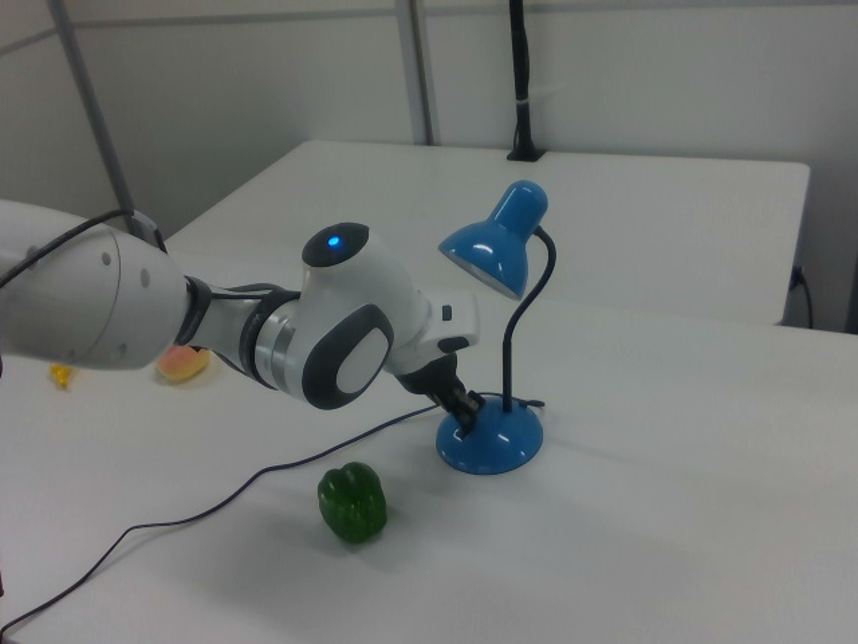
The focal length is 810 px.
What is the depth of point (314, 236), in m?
0.800
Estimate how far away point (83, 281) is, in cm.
55.6
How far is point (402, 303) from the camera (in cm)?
81.8
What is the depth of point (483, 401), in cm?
93.9
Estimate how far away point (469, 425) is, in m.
1.021
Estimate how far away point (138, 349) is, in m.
0.601
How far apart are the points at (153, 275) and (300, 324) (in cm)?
19.6
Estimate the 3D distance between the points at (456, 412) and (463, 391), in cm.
5.7
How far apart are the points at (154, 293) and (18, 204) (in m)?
0.107
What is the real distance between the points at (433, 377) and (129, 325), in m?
0.394
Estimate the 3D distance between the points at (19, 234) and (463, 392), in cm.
53.0
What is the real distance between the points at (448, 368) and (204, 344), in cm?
27.1
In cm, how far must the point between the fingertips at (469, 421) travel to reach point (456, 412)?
5.8
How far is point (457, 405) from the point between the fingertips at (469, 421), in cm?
6.4
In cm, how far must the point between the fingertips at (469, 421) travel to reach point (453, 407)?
7.0
